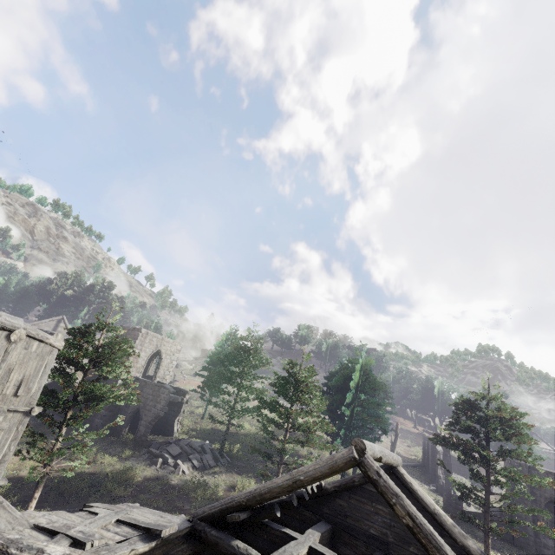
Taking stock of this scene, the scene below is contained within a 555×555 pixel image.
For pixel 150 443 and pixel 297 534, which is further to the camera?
pixel 150 443

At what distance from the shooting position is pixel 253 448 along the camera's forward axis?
18047 mm

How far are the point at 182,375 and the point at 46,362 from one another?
58367 mm

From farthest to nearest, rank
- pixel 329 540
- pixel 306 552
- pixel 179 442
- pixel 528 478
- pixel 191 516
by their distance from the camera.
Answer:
pixel 179 442, pixel 528 478, pixel 191 516, pixel 329 540, pixel 306 552

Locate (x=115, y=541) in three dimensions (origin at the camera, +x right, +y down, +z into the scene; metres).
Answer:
(-3.59, 5.85, 6.15)

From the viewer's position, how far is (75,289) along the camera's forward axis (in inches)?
2188

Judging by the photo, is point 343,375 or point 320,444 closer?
point 320,444

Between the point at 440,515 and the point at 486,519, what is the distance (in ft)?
46.2

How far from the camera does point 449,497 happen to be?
24.6 meters

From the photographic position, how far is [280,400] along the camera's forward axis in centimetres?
5459

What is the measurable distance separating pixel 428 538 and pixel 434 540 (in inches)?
3.8

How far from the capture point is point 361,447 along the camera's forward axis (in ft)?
23.9

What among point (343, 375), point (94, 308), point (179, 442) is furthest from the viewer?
point (94, 308)

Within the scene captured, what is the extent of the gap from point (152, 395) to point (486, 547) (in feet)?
86.4

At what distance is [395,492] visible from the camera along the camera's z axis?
6379mm

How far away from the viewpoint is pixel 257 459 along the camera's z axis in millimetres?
24484

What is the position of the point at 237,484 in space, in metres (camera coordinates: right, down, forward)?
(-2.71, 13.89, 18.64)

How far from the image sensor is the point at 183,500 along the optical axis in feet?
53.5

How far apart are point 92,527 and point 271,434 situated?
12935 millimetres

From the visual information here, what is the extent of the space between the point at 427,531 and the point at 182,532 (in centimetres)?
602

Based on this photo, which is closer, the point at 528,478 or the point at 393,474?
the point at 393,474

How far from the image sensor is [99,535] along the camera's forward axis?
6109mm

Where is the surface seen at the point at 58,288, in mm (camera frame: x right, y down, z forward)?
(-44188, 2188, 56000)
